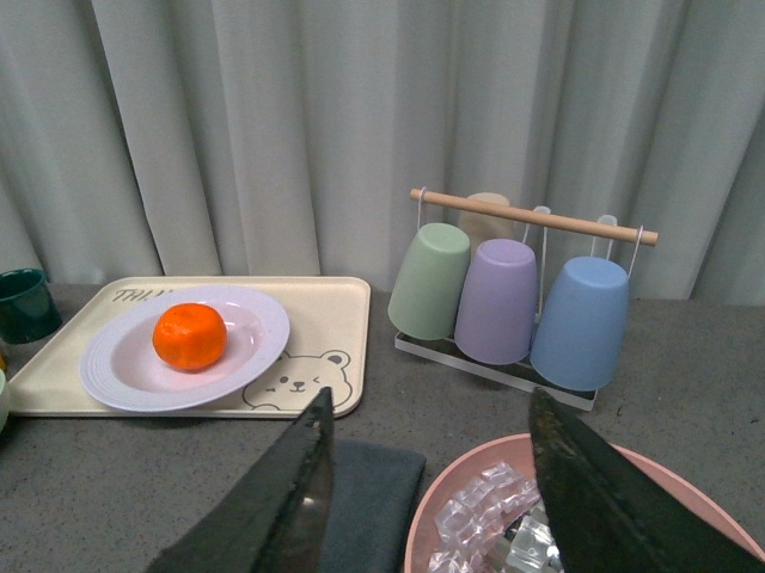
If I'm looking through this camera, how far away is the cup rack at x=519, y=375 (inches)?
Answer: 20.0 in
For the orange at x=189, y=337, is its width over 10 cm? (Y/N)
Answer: N
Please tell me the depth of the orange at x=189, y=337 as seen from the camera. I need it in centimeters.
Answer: 50.7 cm
